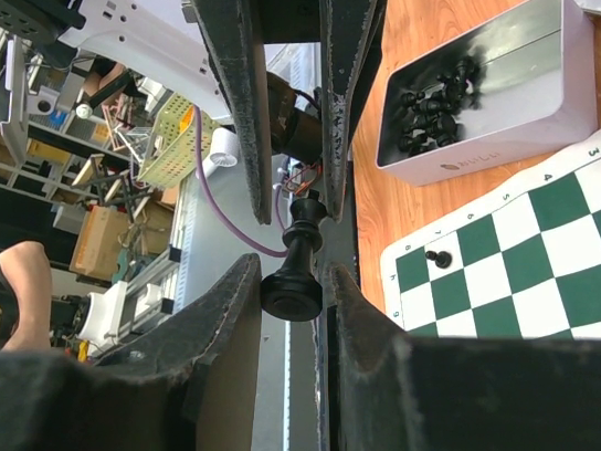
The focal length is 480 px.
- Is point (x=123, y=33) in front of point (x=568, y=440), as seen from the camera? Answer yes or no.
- No.
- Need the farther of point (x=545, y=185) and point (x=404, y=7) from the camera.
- Point (x=404, y=7).
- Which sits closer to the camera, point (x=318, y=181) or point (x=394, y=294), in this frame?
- Point (x=394, y=294) is closer.
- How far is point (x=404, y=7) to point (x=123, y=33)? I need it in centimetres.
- Best guess: 35.8 cm.
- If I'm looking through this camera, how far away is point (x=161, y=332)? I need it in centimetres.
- About 8.9 cm.
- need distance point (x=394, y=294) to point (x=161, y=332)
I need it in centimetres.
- I'd say 39.5 cm.
